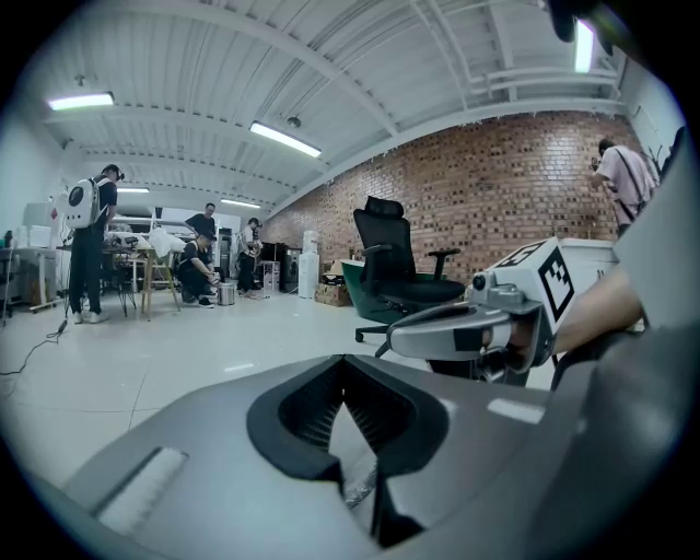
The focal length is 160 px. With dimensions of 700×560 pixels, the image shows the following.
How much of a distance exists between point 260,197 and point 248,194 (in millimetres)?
393

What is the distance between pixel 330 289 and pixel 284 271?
1.59m

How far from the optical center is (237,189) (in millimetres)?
3955

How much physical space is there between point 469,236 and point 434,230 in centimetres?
40.9

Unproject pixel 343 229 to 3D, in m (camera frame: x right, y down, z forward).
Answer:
(-0.028, -0.878, 2.845)

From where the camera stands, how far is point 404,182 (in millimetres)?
2037

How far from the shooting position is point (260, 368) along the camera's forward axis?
2.395ft

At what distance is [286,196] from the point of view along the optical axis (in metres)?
4.55

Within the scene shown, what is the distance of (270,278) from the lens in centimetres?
381.9

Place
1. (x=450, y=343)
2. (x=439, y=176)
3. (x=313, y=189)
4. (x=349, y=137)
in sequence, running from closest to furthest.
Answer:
(x=450, y=343) < (x=439, y=176) < (x=349, y=137) < (x=313, y=189)

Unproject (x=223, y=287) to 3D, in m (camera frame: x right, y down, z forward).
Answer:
(-1.700, 0.117, 2.006)

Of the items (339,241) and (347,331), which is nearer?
(347,331)

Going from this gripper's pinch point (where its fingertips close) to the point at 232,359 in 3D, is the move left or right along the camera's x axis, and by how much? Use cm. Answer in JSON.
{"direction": "left", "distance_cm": 63.9}

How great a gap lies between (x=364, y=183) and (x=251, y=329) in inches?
104.15

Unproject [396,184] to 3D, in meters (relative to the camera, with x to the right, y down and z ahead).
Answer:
(0.727, -1.352, 2.120)

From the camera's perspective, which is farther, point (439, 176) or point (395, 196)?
point (395, 196)

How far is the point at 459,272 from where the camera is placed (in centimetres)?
158.0

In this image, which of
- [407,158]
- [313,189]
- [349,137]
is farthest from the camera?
[313,189]

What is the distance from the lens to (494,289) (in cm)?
12.5

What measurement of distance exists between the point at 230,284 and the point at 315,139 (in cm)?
282.5

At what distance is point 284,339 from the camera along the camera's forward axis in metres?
1.13

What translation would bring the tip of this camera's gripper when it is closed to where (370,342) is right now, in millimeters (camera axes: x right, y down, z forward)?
(166, 401, 1008)

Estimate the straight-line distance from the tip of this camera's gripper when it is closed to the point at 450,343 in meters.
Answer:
0.07

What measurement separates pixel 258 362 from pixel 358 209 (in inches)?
47.27

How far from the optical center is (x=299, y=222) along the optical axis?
13.046 feet

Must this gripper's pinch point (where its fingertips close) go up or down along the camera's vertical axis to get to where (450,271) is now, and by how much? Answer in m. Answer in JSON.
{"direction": "up", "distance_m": 0.131}

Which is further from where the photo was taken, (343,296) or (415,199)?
(343,296)
